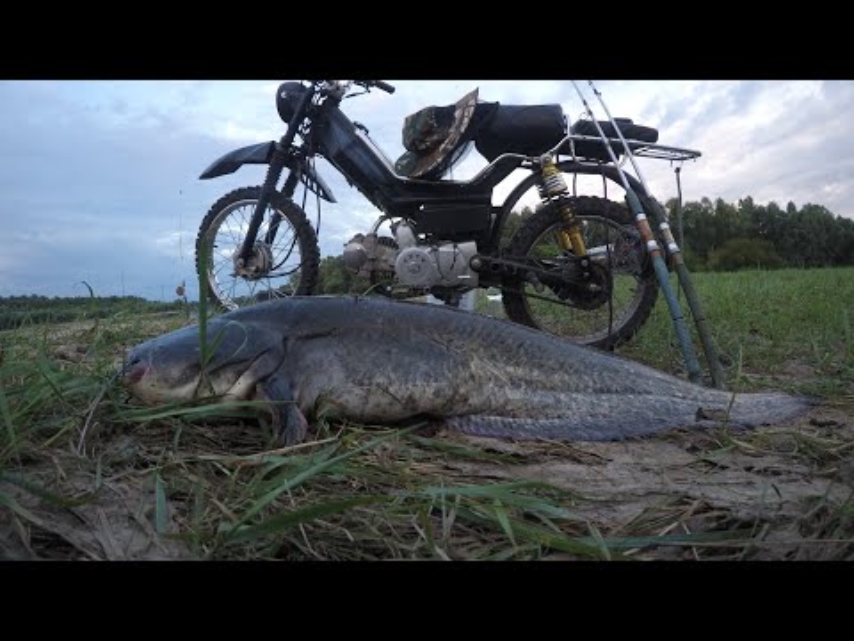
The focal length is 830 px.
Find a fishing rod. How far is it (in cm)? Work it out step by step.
Position in the image: (673, 255)
Edge pixels: (591, 81), (723, 383)
Size in the image = sqrt((723 - 591)^2 + (383 - 81)^2) = 330 px
Real size: about 99.8 cm
Distance from the camera = focal length * real size / size in the image = 830 * 99.8 / 330 = 251.0 cm
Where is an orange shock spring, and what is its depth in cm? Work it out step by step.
Position in the image: (566, 210)
Edge pixels: (543, 157), (580, 257)
Size in the image = sqrt((580 - 543)^2 + (257 - 157)^2) = 107 px
Real size: about 39.5 cm
Distance from the camera = focal length * real size / size in the image = 830 * 39.5 / 107 = 306.4 cm
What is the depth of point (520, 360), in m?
1.992
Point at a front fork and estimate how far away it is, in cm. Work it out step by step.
Position in the image: (265, 203)
Edge pixels: (241, 267), (285, 152)
Size in the image = sqrt((285 - 241)^2 + (267 - 152)^2) = 123 px
Real size: about 51.8 cm
Distance from the camera = focal length * real size / size in the image = 830 * 51.8 / 123 = 349.5 cm
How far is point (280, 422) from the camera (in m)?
1.762
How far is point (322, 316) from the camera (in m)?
1.998
